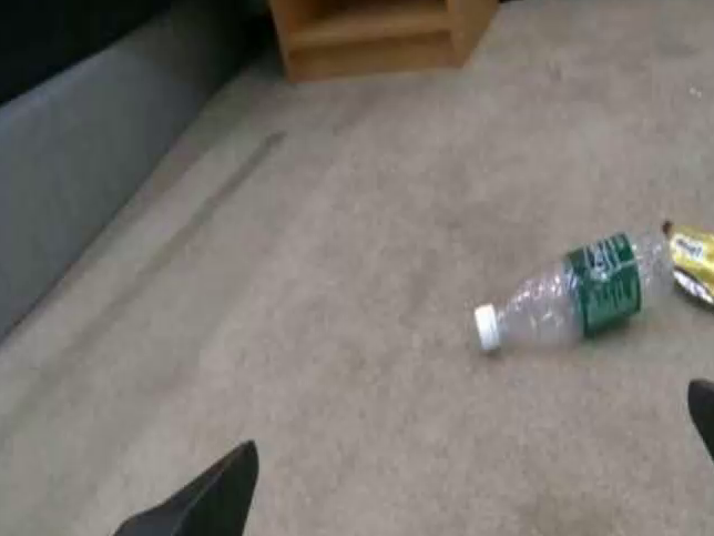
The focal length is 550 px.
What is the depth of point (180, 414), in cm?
55.0
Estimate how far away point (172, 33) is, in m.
1.060
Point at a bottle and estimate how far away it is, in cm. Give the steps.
Pixel: (604, 281)
Endpoints: (483, 347), (668, 249)
Size in the image = √((668 − 483)² + (347 − 249)²) = 209 px
Actual size ≈ 18.1 cm
Depth = focal length × actual size / size in the image = 550 × 18.1 / 209 = 47.6 cm
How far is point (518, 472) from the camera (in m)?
0.423
